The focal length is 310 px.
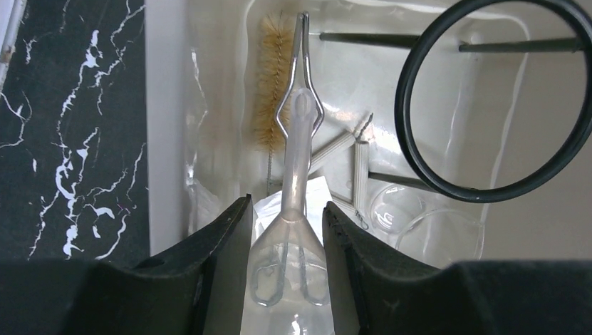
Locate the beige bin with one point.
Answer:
[165, 137]

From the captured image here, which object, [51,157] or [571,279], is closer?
[571,279]

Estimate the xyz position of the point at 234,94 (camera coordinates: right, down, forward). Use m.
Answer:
(-0.045, -0.054, 0.228)

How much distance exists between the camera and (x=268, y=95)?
22.8 centimetres

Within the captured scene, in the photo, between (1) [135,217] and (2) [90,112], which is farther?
(1) [135,217]

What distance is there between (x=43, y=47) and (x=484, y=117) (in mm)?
336

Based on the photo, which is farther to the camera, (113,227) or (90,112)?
(113,227)

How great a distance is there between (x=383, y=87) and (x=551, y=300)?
8.54 inches

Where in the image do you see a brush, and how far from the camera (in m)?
(269, 102), 0.229 m

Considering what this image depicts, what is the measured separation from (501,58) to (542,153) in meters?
0.088

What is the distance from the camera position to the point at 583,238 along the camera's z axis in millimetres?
282

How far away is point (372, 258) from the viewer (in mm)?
80

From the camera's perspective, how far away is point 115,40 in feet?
0.709

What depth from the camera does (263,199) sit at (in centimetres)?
24.5

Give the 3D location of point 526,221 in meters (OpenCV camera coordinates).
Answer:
(0.206, 0.048, 0.274)

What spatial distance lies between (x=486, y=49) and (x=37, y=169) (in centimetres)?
35.8

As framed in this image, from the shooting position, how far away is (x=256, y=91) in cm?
22.7

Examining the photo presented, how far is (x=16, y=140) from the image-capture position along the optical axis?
0.229m

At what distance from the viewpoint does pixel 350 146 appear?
24.0 centimetres

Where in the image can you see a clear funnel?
[293,173]
